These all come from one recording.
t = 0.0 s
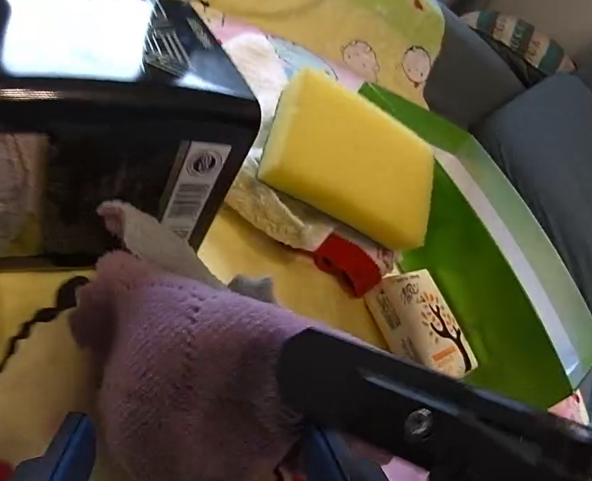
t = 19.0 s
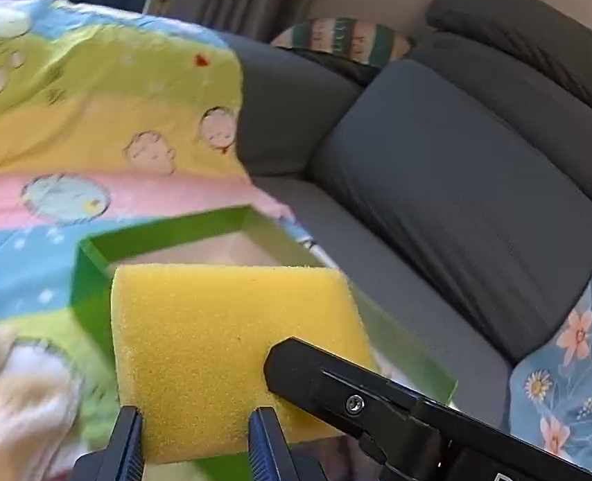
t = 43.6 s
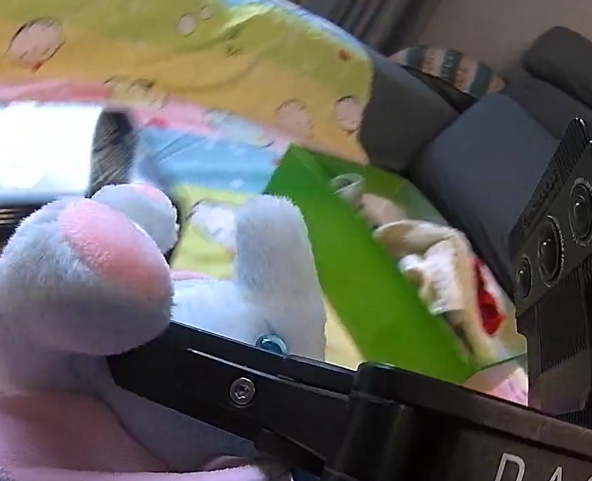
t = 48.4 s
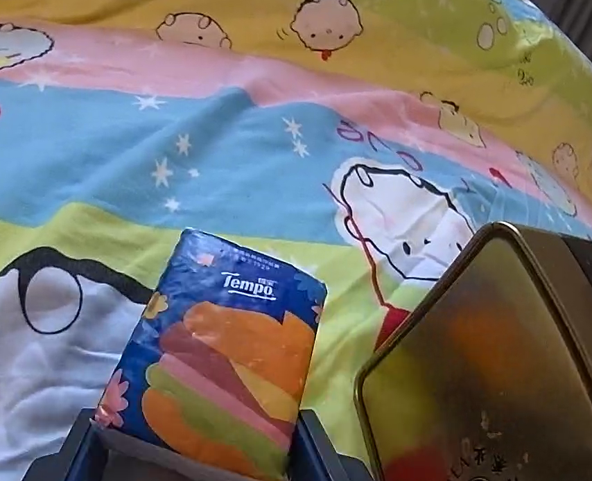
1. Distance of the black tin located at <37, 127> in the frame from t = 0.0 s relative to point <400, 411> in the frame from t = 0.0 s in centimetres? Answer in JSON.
{"value_cm": 11.6}
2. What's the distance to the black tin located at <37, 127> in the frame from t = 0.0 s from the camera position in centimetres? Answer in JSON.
{"value_cm": 10.4}
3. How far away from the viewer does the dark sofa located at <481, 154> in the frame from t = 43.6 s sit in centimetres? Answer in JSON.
{"value_cm": 88.9}
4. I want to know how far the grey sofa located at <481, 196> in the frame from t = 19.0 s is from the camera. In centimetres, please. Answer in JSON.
{"value_cm": 70.5}
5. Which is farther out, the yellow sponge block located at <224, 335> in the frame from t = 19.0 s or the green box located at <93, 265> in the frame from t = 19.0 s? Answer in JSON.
{"value": "green box"}
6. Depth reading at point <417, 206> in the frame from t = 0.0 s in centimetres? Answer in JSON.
{"value_cm": 21.7}
